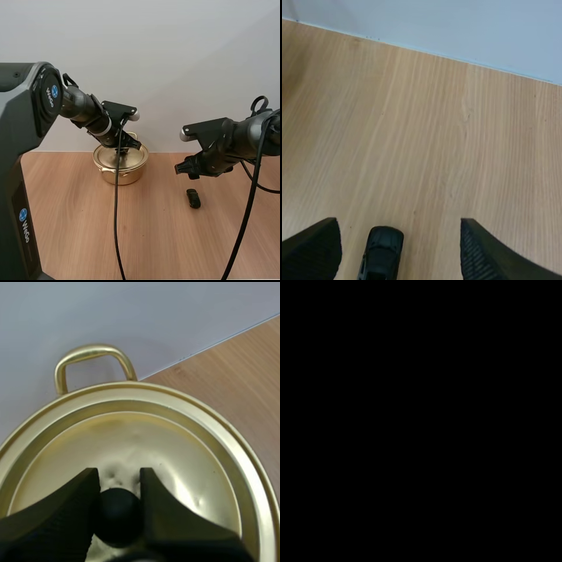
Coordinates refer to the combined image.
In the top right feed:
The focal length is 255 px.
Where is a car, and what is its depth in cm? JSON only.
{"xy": [378, 268], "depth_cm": 17.5}
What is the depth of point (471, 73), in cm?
28.9
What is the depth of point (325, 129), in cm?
24.0
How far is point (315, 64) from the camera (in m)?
0.269
